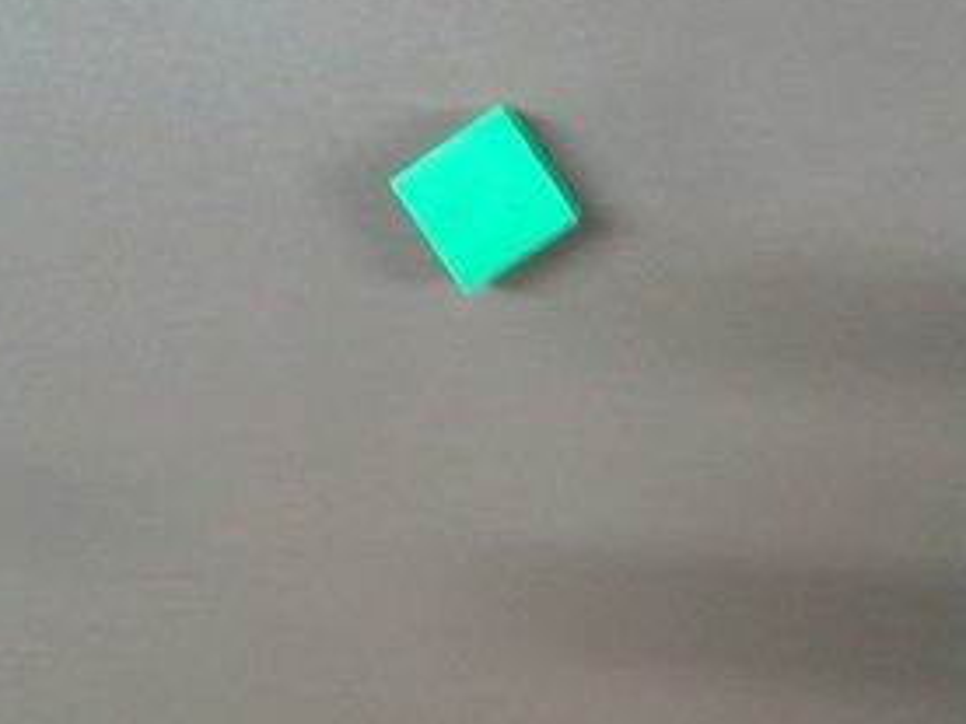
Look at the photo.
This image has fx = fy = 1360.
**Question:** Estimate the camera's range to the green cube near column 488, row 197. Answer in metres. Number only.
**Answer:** 0.344

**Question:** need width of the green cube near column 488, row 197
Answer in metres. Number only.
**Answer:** 0.035

